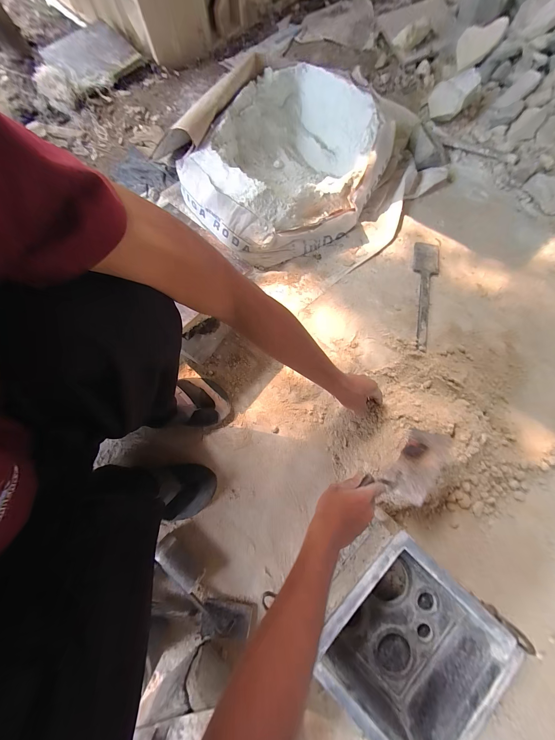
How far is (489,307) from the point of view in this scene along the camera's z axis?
63.8 centimetres

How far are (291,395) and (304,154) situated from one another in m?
0.701

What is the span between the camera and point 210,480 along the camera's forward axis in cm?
53.3

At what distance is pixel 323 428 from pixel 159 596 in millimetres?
462

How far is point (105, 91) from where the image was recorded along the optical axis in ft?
2.529

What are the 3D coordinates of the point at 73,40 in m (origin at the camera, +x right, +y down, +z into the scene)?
(-0.653, -1.057, 0.802)

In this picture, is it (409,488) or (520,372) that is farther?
(520,372)

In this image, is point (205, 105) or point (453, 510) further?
point (205, 105)

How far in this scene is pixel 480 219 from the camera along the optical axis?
739 millimetres

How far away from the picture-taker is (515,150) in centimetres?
73.8

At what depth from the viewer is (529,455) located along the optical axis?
1.779ft

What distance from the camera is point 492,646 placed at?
381 millimetres

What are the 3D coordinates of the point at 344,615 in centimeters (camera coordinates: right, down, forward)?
(10.1, 37.2, 37.9)

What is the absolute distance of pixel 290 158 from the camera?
28.57 inches

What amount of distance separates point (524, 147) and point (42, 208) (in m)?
1.183

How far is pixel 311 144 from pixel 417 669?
3.996 ft

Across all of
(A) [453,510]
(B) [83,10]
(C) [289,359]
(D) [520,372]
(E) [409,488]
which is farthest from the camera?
(B) [83,10]

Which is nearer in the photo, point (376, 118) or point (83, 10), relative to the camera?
point (376, 118)

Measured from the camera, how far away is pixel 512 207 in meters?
0.728

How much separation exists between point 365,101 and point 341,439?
0.874 m

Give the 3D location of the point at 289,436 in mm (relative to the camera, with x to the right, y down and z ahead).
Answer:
(27, 151, 570)

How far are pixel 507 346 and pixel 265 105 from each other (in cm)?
88.0

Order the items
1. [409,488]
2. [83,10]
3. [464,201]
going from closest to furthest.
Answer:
[409,488], [464,201], [83,10]
